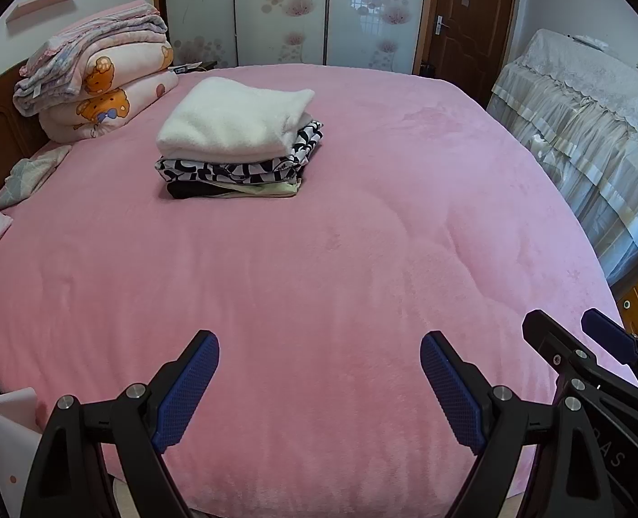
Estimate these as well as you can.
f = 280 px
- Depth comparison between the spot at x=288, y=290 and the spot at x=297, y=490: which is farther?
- Looks like the spot at x=288, y=290.
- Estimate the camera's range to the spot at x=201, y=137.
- 451 millimetres from the camera.
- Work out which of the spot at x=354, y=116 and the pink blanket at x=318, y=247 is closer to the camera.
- The pink blanket at x=318, y=247.
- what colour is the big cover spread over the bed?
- The bed cover is pink.
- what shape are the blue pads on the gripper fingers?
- They're roughly rectangular, long and narrow.
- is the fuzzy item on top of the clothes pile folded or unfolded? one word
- Folded
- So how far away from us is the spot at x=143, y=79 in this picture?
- Maybe 843 millimetres.
